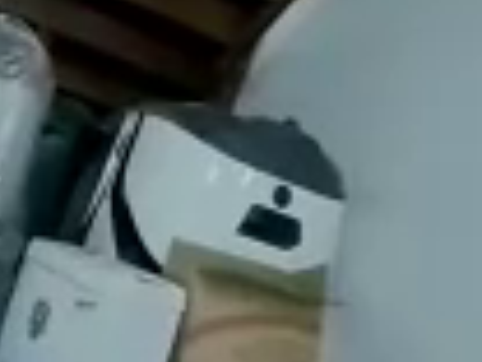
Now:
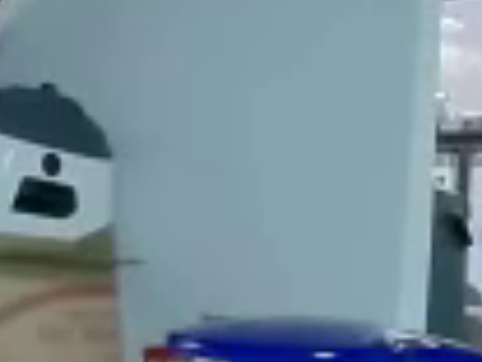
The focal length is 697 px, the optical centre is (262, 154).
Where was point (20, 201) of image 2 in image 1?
[246, 226]
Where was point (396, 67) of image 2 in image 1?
out of view
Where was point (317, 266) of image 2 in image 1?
out of view
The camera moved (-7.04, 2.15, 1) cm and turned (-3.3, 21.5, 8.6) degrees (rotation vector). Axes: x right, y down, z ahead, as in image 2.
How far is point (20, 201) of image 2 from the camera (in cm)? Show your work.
Match in image 1: (246, 226)
Lens distortion: too large to triangulate
Depth ≈ 139.9 cm
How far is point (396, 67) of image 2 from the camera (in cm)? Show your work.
Match in image 1: out of view, so can't triangulate
Depth ≈ 133.2 cm
